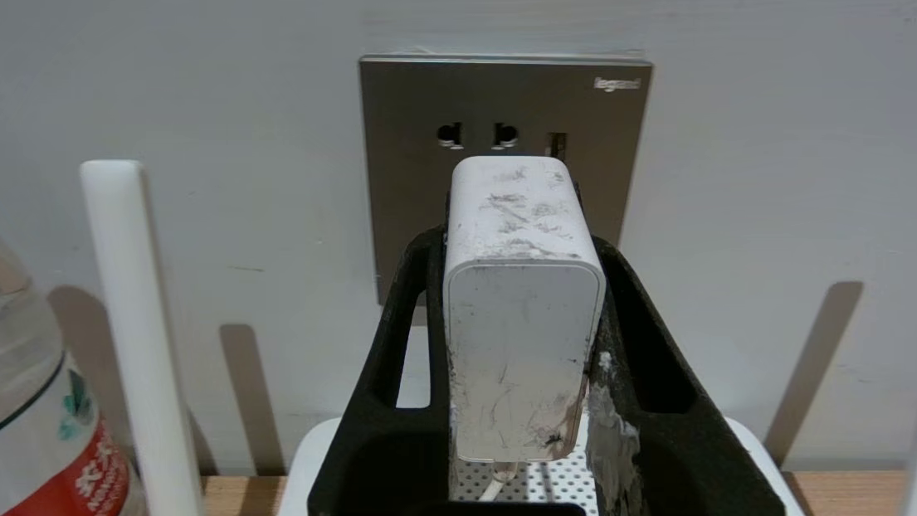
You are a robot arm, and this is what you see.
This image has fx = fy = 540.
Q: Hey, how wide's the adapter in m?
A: 0.029 m wide.
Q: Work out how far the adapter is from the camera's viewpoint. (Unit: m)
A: Its depth is about 0.099 m.
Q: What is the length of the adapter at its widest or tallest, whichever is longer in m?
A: 0.069 m, roughly.
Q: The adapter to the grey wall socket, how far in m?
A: They're about 0.090 m apart.
